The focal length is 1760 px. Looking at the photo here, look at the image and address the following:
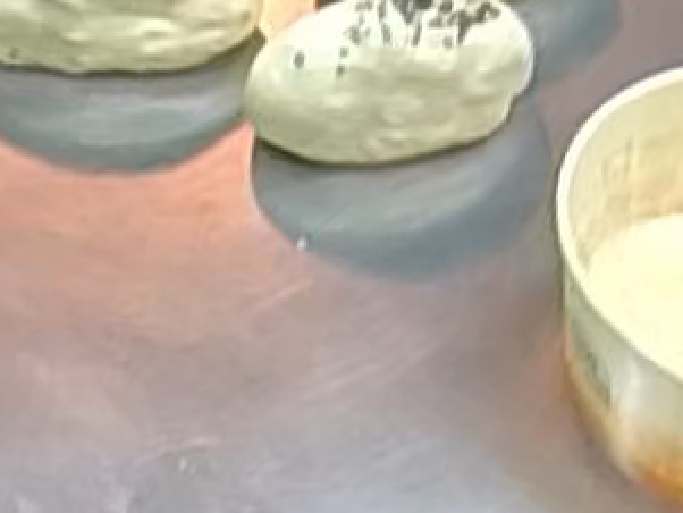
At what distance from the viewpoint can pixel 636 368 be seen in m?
0.480

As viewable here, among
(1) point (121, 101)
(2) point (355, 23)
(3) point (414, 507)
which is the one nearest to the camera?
(3) point (414, 507)

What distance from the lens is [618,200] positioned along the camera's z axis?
552mm

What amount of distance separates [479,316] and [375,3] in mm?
109

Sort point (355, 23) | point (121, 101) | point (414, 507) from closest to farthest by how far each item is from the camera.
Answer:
point (414, 507), point (355, 23), point (121, 101)

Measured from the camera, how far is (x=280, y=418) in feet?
1.762

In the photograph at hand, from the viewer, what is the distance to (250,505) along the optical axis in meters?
0.511

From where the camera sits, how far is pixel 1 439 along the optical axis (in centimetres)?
52.8

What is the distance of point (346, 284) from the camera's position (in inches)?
22.52

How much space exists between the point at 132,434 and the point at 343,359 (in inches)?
2.80

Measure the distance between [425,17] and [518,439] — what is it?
0.143m

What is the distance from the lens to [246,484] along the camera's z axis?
51.6cm

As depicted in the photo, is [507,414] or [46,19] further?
[46,19]

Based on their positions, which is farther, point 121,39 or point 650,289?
point 121,39

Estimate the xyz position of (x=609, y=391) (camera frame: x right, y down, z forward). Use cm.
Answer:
(7.5, 3.8, 49.9)

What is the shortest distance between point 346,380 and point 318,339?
18mm

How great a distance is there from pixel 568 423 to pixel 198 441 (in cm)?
11.1

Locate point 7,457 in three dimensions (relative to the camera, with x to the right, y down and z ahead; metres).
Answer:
(-0.099, 0.060, 0.523)

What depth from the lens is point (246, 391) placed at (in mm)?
543

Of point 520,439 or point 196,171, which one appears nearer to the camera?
point 520,439

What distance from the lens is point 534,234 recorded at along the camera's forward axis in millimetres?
572

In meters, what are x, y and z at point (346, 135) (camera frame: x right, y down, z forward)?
(0.001, -0.041, 0.589)
